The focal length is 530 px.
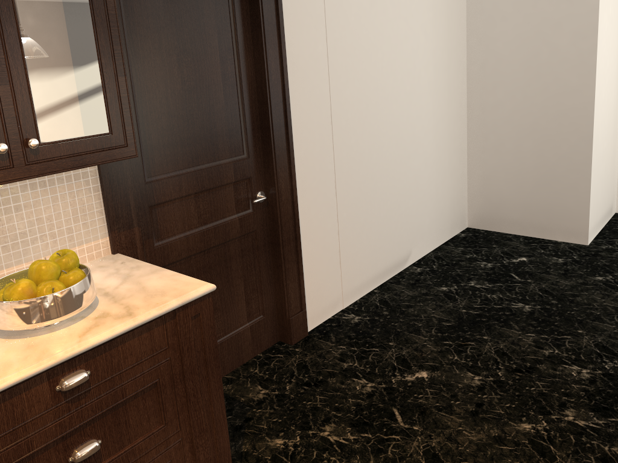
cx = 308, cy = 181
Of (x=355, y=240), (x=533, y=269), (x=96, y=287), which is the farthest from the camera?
(x=533, y=269)

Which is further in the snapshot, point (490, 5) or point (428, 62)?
point (490, 5)

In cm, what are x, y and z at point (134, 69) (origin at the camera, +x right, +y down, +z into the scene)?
(-76, -49, 234)

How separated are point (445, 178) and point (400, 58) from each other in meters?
1.24

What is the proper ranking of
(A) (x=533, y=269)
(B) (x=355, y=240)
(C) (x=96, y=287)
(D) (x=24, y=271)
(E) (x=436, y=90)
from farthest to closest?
(E) (x=436, y=90) → (A) (x=533, y=269) → (B) (x=355, y=240) → (C) (x=96, y=287) → (D) (x=24, y=271)

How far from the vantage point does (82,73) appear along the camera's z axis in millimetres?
1761

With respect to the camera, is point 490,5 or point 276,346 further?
point 490,5

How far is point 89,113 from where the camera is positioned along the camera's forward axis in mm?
1789

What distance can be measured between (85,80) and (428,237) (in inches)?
129

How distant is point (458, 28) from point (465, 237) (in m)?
1.82

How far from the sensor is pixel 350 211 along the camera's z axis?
353 cm

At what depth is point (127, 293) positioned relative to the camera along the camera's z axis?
1813 millimetres

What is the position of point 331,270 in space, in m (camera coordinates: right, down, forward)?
(0.14, 0.58, 3.43)

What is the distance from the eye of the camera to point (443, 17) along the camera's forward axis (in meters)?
4.28

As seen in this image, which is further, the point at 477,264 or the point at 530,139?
the point at 530,139

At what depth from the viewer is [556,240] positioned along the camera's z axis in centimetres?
452

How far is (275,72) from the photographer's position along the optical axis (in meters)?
2.86

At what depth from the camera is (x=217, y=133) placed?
8.94ft

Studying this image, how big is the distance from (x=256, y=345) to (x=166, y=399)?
1334mm

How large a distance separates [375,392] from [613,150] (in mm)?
3488

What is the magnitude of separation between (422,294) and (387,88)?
4.79 feet

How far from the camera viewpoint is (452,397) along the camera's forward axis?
2.58 meters

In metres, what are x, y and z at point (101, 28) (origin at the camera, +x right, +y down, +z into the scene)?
(-0.70, -0.52, 1.79)
